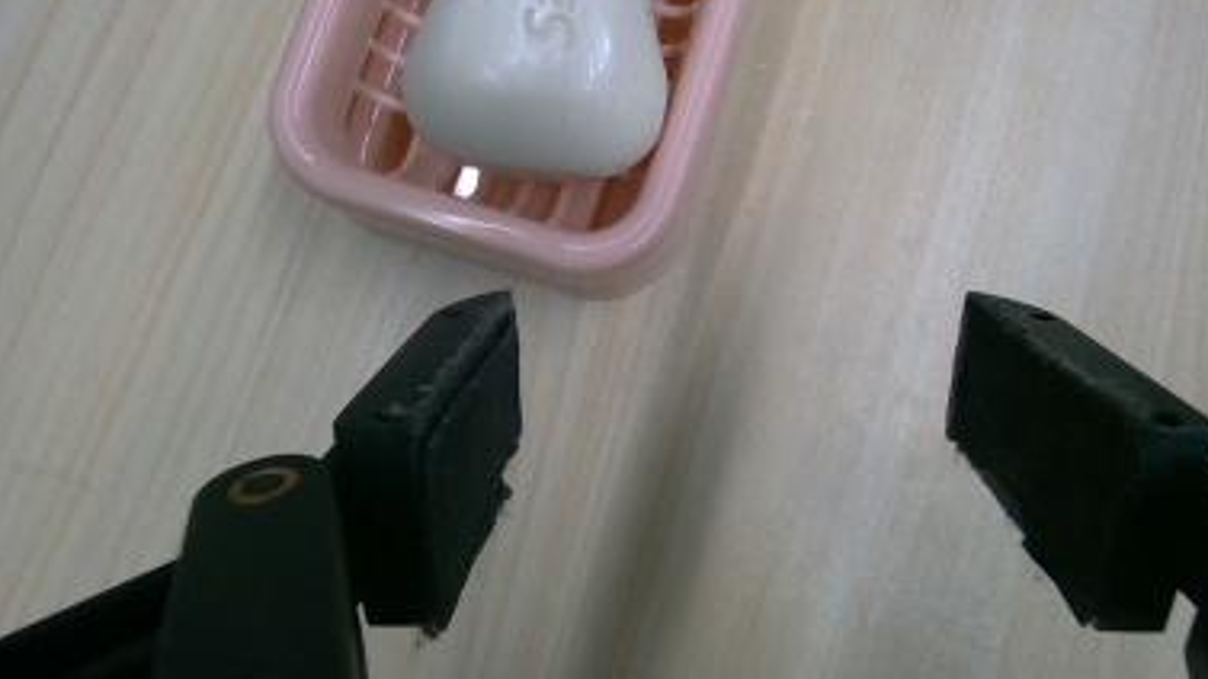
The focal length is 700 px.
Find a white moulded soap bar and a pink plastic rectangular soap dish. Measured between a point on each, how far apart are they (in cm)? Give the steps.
White moulded soap bar: at (536, 72), depth ≈ 12.3 cm
Pink plastic rectangular soap dish: at (424, 193), depth ≈ 13.6 cm
Gap across the image ≈ 3.1 cm
Depth gap = 13.6 - 12.3 = 1.3 cm
Straight-line distance = sqrt(gap across the image^2 + depth gap^2) = sqrt(3.1^2 + 1.3^2) = 3.4 cm
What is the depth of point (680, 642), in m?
0.158
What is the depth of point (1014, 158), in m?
0.173
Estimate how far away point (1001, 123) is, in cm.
17.4
